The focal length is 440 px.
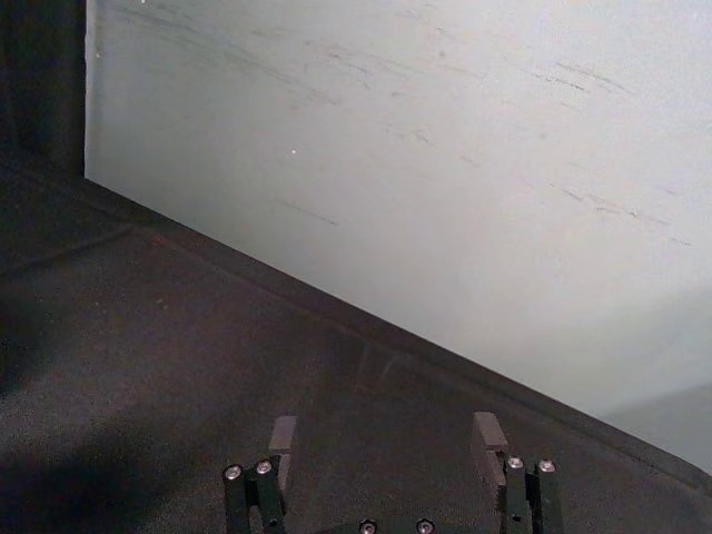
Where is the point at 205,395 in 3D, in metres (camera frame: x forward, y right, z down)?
(0.293, -0.101, 0.086)

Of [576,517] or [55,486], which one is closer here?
[55,486]

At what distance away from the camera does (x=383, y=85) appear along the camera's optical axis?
25.38 inches

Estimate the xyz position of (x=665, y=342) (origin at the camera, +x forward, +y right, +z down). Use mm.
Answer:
(645, 462, 110)

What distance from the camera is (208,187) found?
80.1 centimetres

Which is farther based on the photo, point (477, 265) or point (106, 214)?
point (477, 265)

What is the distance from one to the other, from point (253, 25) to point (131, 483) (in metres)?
0.662

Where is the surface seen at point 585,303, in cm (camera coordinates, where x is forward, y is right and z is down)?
(66.2, 35.1, 5.4)

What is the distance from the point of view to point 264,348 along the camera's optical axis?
1.146 ft

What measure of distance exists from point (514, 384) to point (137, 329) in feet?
1.081

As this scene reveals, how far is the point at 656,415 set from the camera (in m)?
0.688

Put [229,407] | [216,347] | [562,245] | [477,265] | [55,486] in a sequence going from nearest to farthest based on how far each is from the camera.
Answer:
[55,486], [229,407], [216,347], [562,245], [477,265]

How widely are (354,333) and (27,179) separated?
1.251 feet

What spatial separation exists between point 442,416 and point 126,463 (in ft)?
0.729

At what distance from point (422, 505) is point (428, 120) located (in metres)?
0.523

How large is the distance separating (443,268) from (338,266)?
0.182 meters

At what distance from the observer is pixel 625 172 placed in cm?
58.5

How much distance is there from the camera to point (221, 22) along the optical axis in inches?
27.07

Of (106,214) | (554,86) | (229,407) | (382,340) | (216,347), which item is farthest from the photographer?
(554,86)

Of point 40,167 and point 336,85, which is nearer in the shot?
point 40,167

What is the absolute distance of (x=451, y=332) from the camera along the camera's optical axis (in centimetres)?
75.1

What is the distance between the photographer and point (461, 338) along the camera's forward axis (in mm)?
749

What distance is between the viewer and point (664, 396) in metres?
0.673
